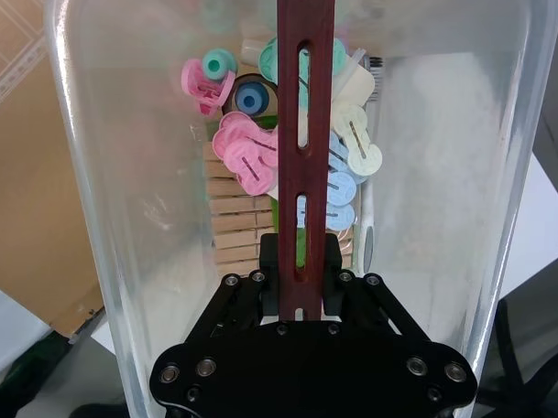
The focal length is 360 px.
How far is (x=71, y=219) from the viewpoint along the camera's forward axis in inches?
15.63

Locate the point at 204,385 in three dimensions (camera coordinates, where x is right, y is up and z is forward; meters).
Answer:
(-0.021, -0.051, 0.103)

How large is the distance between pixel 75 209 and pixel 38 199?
39 mm

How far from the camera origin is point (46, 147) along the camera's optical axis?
1.208 ft

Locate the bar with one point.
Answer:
(302, 98)

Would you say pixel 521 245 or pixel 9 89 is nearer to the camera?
pixel 9 89

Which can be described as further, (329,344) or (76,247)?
(76,247)

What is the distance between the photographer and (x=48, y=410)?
1.10 m

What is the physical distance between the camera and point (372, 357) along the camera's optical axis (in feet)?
0.36

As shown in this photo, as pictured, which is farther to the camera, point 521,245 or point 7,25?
point 521,245

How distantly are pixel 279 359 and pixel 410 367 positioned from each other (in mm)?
40

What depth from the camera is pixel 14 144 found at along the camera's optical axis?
14.28 inches

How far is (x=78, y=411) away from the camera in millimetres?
1103

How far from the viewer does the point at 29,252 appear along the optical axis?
40.3cm

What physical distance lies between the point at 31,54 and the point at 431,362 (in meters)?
0.41

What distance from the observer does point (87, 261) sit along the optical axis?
415 mm

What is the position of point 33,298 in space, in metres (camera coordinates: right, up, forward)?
(-0.292, -0.107, 0.420)

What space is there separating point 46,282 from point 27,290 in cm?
2.4
